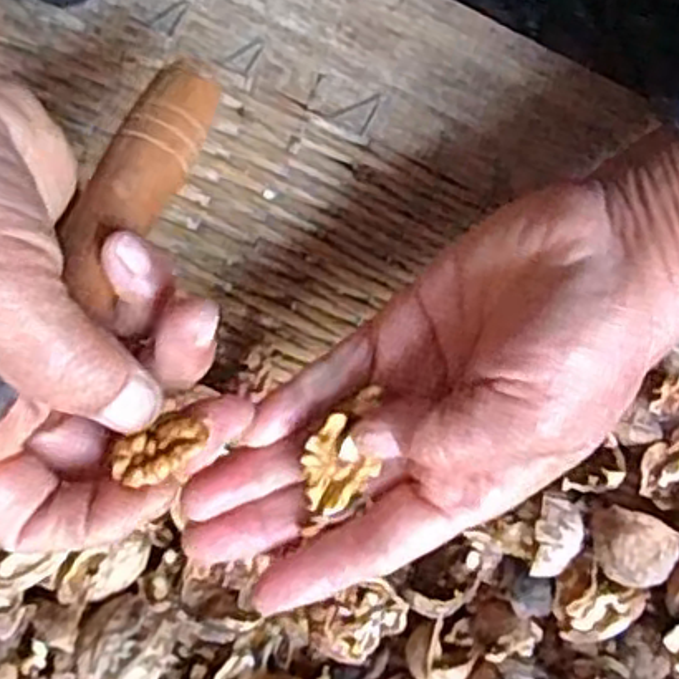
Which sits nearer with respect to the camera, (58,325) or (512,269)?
(58,325)

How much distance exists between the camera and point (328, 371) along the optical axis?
0.951 ft

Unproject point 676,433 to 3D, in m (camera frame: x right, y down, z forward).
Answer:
(0.122, 0.034, 0.333)

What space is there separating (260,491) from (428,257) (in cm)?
10.2

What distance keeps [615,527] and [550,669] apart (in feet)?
0.208

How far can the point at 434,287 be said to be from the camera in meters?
0.284

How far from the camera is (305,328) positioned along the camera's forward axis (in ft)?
1.154

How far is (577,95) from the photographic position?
317 mm

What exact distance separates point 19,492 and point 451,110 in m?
0.178

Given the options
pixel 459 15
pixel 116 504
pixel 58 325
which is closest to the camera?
pixel 58 325

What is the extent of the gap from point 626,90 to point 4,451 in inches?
8.80

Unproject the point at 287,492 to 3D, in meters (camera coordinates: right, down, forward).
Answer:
(-0.014, 0.045, 0.293)

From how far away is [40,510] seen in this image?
0.856 feet

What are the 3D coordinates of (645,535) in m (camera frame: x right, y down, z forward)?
(0.106, 0.068, 0.323)

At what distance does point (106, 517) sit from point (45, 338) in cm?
5.6

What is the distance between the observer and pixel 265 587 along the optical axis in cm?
28.9

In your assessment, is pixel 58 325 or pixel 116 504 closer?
pixel 58 325

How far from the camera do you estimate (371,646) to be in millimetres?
351

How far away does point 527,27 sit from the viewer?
0.326 meters

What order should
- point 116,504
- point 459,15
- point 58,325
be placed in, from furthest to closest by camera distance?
point 459,15 → point 116,504 → point 58,325

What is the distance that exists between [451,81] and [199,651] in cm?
22.3

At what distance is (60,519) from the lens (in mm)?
262
